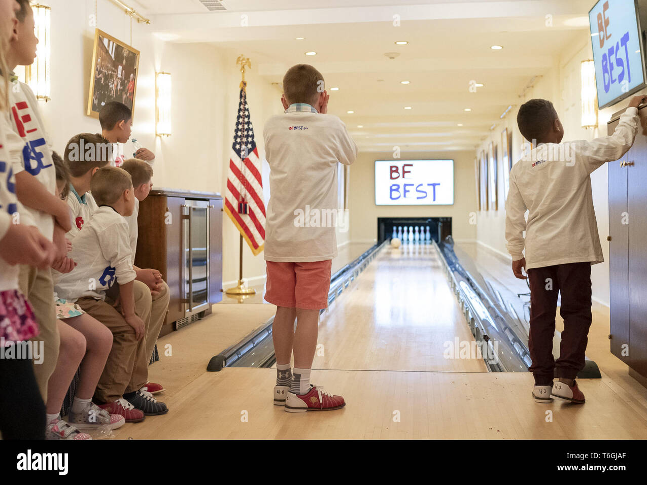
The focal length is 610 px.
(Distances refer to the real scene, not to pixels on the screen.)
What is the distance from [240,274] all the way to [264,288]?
21.4 inches

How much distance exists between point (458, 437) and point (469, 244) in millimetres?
16791

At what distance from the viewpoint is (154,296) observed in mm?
2544

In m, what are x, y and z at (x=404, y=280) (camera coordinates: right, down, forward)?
(1.06, 0.49, 7.94)

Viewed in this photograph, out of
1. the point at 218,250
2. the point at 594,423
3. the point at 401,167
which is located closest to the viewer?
the point at 594,423

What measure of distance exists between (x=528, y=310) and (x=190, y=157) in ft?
11.9

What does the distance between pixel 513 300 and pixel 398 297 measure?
44.1 inches

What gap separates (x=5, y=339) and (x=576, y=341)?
2011 millimetres

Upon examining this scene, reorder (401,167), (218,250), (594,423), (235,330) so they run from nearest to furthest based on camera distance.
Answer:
(594,423), (235,330), (218,250), (401,167)

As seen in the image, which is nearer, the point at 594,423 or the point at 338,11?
the point at 594,423

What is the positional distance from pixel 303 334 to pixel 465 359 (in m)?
1.39

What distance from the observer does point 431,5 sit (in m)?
5.50

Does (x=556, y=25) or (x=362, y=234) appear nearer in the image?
(x=556, y=25)

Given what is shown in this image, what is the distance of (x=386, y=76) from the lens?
850 centimetres

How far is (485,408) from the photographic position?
2.39 m

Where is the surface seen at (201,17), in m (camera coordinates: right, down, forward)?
(-1.13, -2.09, 5.64)

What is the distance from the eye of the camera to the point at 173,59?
5971mm

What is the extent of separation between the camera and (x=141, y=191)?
108 inches

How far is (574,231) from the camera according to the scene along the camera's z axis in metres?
2.37

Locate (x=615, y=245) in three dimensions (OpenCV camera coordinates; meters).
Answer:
(1.43, 0.01, 2.99)

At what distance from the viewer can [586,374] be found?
285cm

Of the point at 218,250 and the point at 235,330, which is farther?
the point at 218,250

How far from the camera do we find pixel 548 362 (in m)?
2.43
